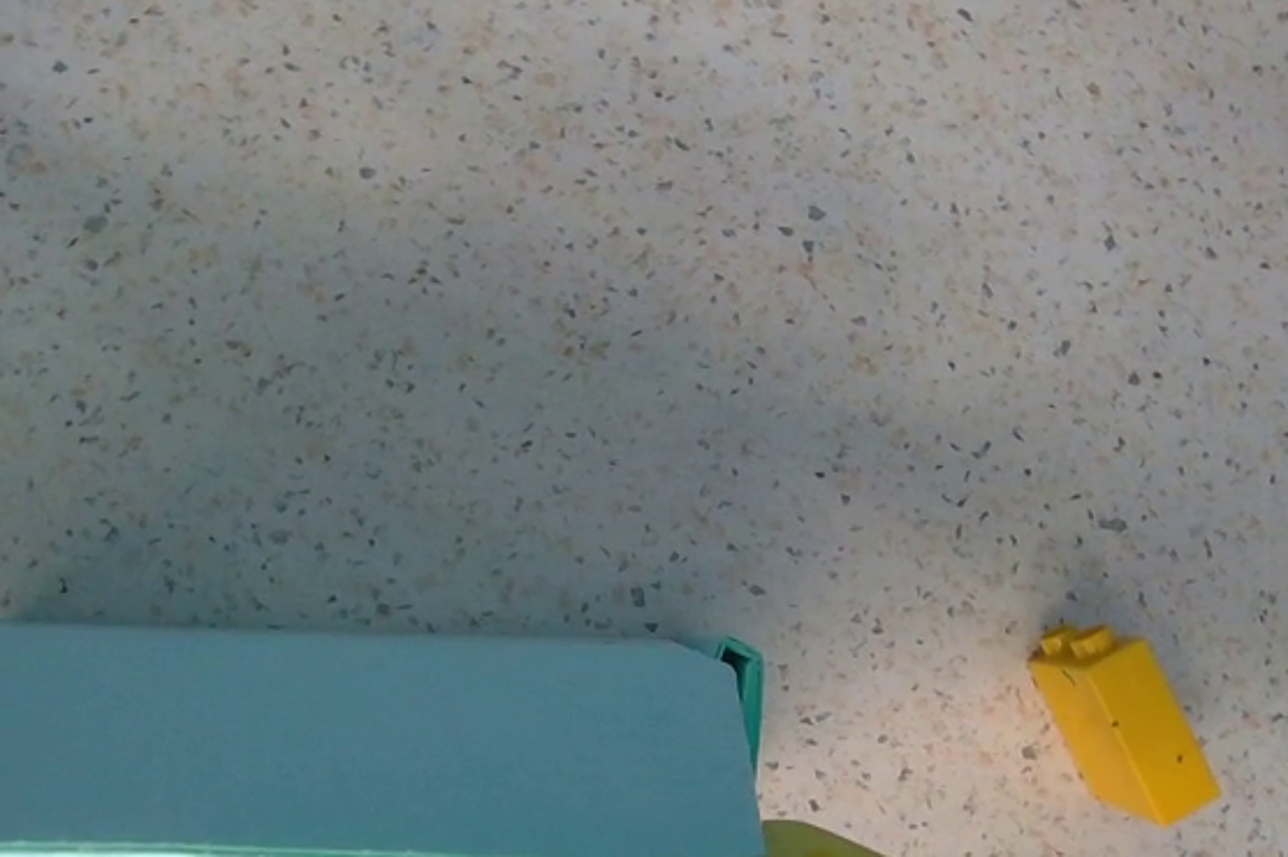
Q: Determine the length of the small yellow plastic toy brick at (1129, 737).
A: ~1.8in.
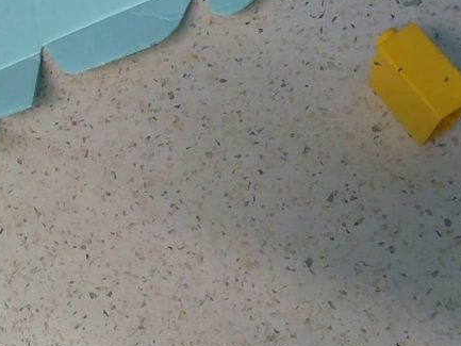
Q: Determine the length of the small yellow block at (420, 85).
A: ~1.8in.
